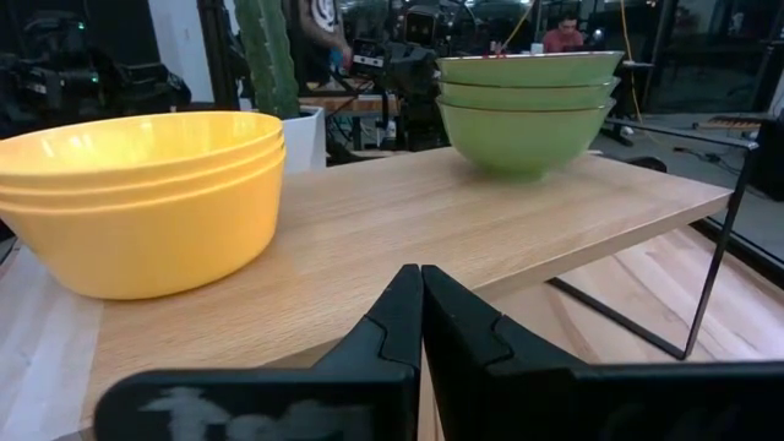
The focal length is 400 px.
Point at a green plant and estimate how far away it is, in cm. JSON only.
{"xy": [262, 25], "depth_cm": 55.9}
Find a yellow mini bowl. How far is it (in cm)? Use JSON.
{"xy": [151, 249], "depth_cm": 14.5}
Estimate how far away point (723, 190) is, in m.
0.26
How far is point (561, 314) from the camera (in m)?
0.38
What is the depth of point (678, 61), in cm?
424.7
